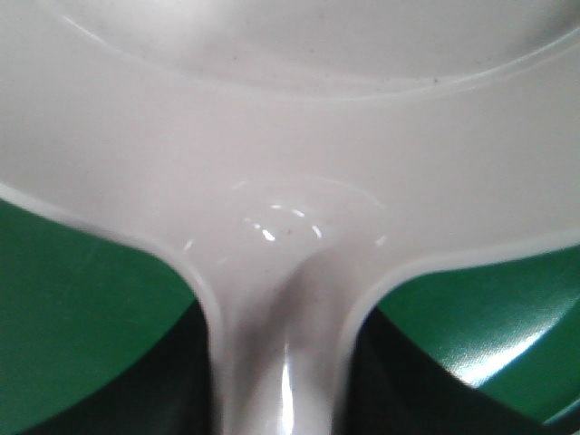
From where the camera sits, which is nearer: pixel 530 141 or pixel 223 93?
pixel 530 141

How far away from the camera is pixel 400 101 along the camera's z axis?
12.7 centimetres

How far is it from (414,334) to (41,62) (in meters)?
0.15

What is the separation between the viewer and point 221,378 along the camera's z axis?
0.09 metres

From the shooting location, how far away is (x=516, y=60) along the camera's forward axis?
4.62 inches

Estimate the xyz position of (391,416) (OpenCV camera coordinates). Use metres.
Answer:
(0.016, 0.032, 0.065)

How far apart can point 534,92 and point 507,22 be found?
18 mm

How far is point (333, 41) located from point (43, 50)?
7.3 centimetres

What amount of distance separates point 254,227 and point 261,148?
23 mm

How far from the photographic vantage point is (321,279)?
99 millimetres

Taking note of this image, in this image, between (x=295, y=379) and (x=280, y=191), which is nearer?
(x=295, y=379)

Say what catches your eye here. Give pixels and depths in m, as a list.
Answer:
- dustpan handle (281,362): 0.094 m

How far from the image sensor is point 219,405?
0.09 metres

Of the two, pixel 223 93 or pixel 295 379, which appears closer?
pixel 295 379

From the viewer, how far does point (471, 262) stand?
0.466ft

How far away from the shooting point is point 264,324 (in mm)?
95

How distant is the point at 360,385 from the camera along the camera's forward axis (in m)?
0.08

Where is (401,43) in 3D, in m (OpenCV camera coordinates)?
(0.034, -0.042, 0.124)
